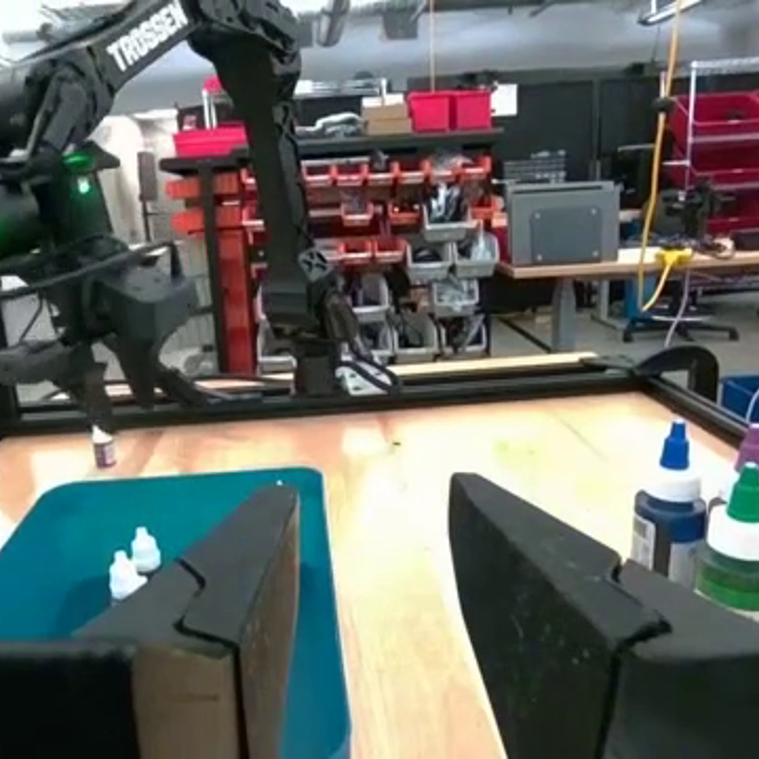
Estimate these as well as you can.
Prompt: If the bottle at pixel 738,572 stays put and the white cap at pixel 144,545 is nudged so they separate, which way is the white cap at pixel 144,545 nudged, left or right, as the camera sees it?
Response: left

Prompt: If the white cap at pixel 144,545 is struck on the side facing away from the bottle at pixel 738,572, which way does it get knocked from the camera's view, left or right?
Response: right

